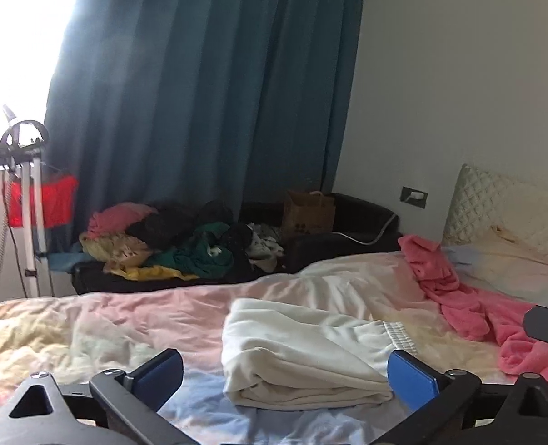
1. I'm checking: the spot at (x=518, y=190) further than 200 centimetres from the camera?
No
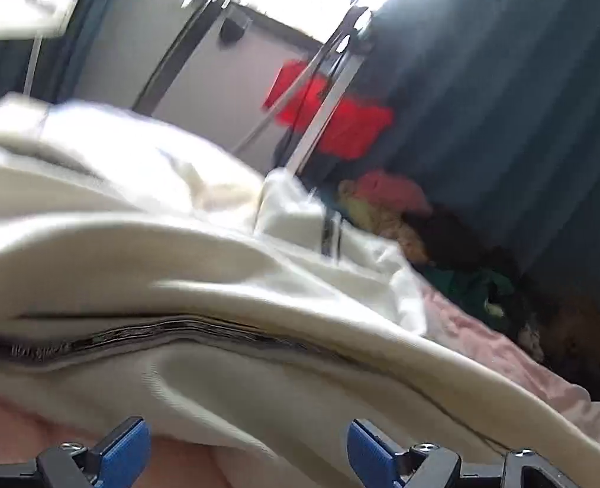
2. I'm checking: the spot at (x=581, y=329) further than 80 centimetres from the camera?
Yes
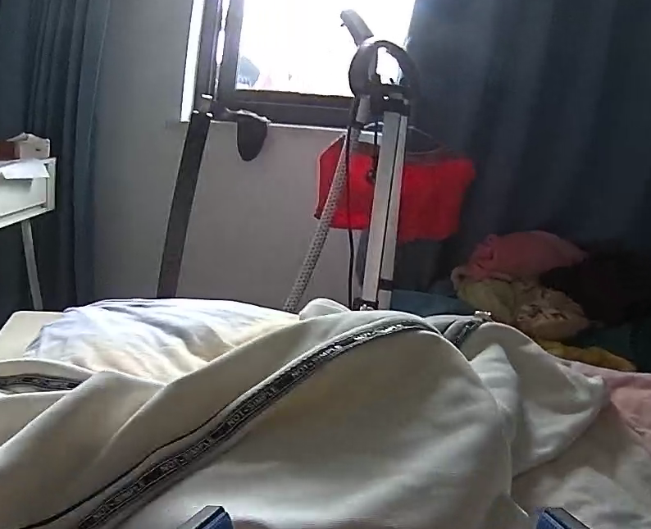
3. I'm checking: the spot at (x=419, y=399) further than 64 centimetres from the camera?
No
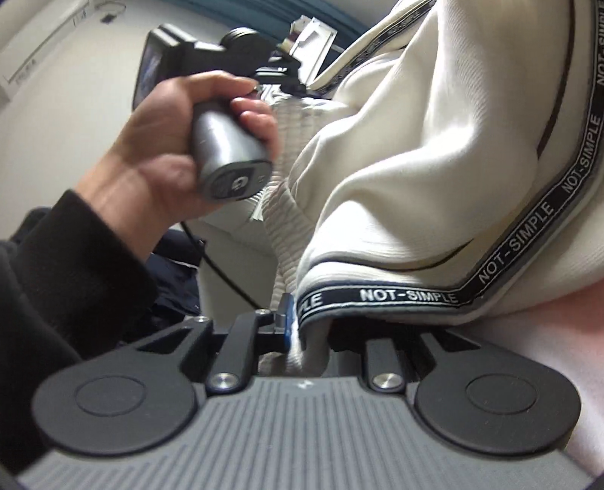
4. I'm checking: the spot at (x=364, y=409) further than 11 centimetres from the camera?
No
